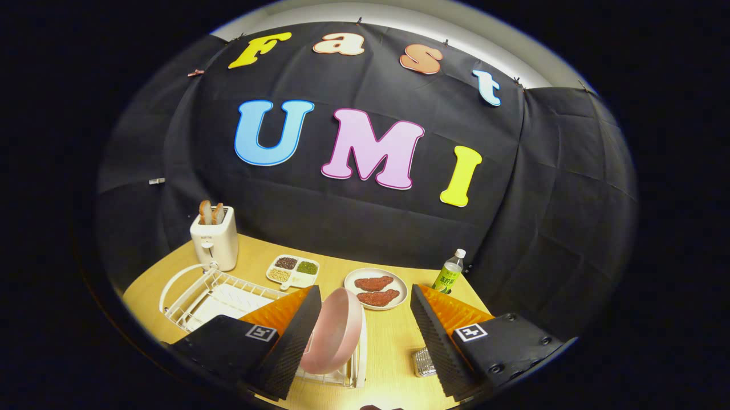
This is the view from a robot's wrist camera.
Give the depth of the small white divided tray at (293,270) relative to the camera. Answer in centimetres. 51.1 centimetres
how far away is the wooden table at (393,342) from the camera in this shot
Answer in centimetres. 32.2 centimetres
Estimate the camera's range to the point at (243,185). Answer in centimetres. 60.2 centimetres
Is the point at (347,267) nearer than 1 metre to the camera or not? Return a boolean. true
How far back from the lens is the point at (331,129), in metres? 0.581 metres
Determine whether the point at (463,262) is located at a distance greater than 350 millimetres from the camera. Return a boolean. true
